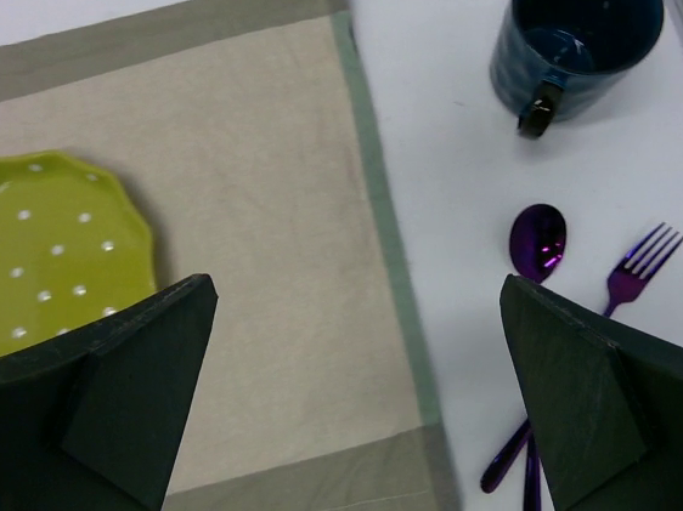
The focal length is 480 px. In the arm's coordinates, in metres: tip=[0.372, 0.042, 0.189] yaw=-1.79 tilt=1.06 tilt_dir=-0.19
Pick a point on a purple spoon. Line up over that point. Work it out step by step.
Purple spoon: at (538, 242)
Spot straight below the gripper: (370, 303)
Gap right in the picture: about 0.112 m
Gap up in the picture: about 0.038 m
Picture right, in the arm's axes = (cos(yaw), sin(yaw)) = (cos(-1.79), sin(-1.79)) = (-0.217, -0.976)
Picture up, in the arm's axes = (-sin(yaw), cos(yaw)) = (0.976, -0.217)
Move = gap right * picture right + gap up * picture up = 0.112 * (-0.217, -0.976) + 0.038 * (0.976, -0.217) = (0.013, -0.118) m
Goal = tip + move = (0.372, 0.042) + (0.013, -0.118) = (0.385, -0.076) m
Distance to move = sqrt(0.013^2 + (-0.118)^2) = 0.119 m
Lined up before moving (within 0.02 m)? 0.119 >= 0.02, so no
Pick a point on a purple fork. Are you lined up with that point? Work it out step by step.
Purple fork: at (632, 273)
Spot straight below the gripper: (370, 303)
Gap right in the picture: about 0.182 m
Gap up in the picture: about 0.019 m
Picture right, in the arm's axes = (cos(yaw), sin(yaw)) = (cos(-1.79), sin(-1.79)) = (-0.217, -0.976)
Picture up, in the arm's axes = (-sin(yaw), cos(yaw)) = (0.976, -0.217)
Move = gap right * picture right + gap up * picture up = 0.182 * (-0.217, -0.976) + 0.019 * (0.976, -0.217) = (-0.021, -0.182) m
Goal = tip + move = (0.372, 0.042) + (-0.021, -0.182) = (0.351, -0.140) m
Distance to move = sqrt((-0.021)^2 + (-0.182)^2) = 0.183 m
Lined up (within 0.02 m)? 0.183 >= 0.02, so no
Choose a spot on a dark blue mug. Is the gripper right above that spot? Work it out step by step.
Dark blue mug: at (577, 32)
Spot straight below the gripper: (370, 303)
Gap right in the picture: about 0.153 m
Gap up in the picture: about 0.193 m
Picture right, in the arm's axes = (cos(yaw), sin(yaw)) = (cos(-1.79), sin(-1.79)) = (-0.217, -0.976)
Picture up, in the arm's axes = (-sin(yaw), cos(yaw)) = (0.976, -0.217)
Move = gap right * picture right + gap up * picture up = 0.153 * (-0.217, -0.976) + 0.193 * (0.976, -0.217) = (0.155, -0.191) m
Goal = tip + move = (0.372, 0.042) + (0.155, -0.191) = (0.527, -0.149) m
Distance to move = sqrt(0.155^2 + (-0.191)^2) = 0.246 m
Lined up (within 0.02 m)? 0.246 >= 0.02, so no
